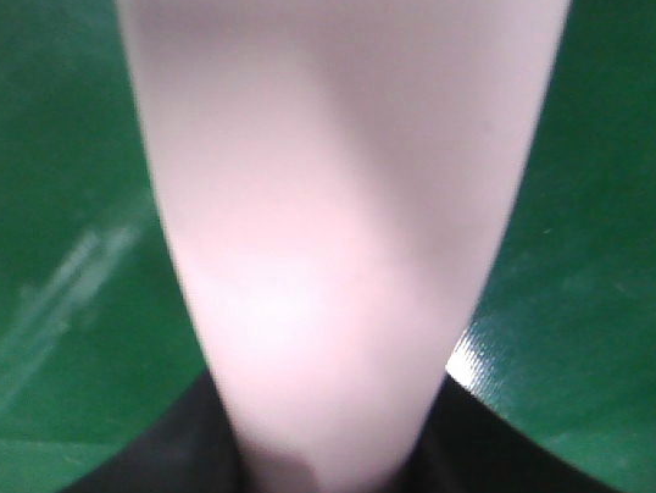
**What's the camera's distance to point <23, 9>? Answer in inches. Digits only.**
5.0

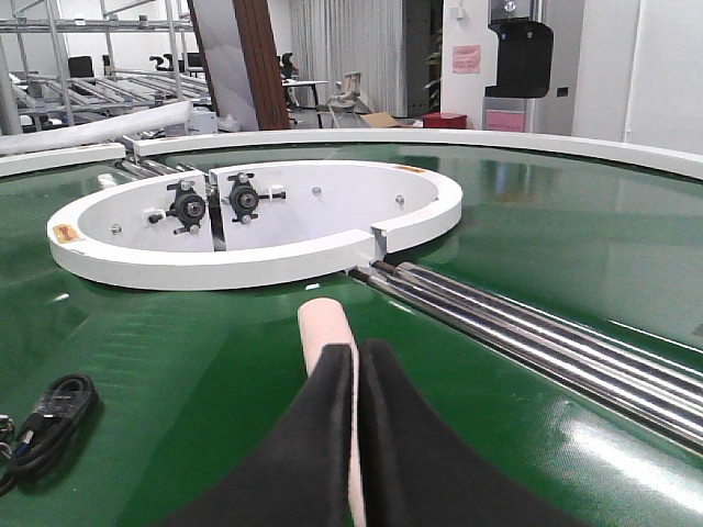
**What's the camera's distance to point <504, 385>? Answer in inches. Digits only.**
17.0

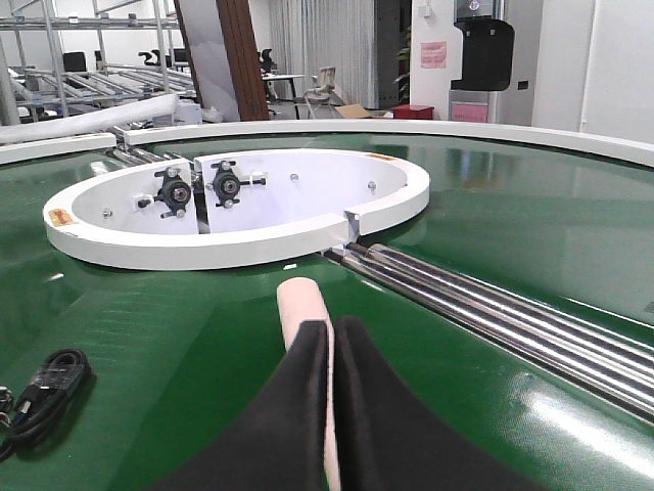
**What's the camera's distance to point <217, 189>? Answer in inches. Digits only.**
43.3

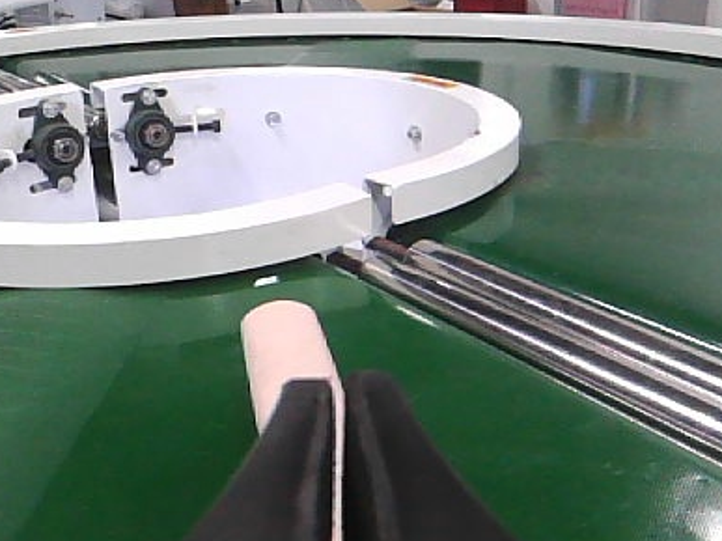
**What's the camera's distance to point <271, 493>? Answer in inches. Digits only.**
3.5

